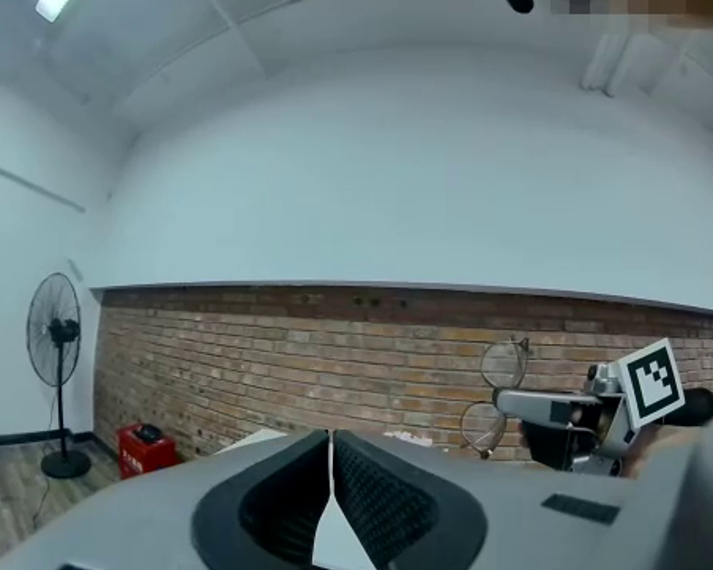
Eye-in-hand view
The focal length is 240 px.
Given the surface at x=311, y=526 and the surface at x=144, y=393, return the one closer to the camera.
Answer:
surface at x=311, y=526
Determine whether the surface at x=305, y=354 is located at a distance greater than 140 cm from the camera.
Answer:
no
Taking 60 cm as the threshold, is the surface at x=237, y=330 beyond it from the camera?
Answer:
yes
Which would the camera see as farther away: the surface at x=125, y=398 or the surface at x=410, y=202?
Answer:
surface at x=125, y=398
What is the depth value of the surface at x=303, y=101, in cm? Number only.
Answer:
125.2
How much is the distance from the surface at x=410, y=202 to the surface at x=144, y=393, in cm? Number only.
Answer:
188.5
